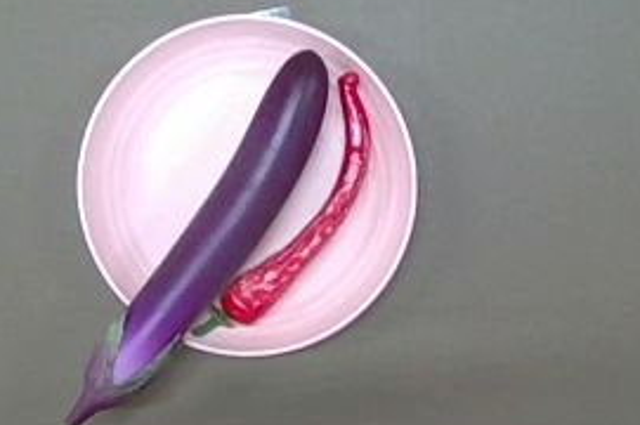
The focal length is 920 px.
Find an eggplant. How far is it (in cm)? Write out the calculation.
Location: (225, 220)
Edge pixels: (110, 405), (324, 69)
Size in pixels = √((324 − 110)² + (405 − 69)²) = 398 px
Actual size ≈ 22.7 cm
Distance from the camera = focal length × actual size ÷ size in pixels = 920 × 22.7 ÷ 398 = 52.5 cm
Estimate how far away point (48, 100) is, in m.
0.556
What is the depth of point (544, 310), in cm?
55.3
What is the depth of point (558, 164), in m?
0.546
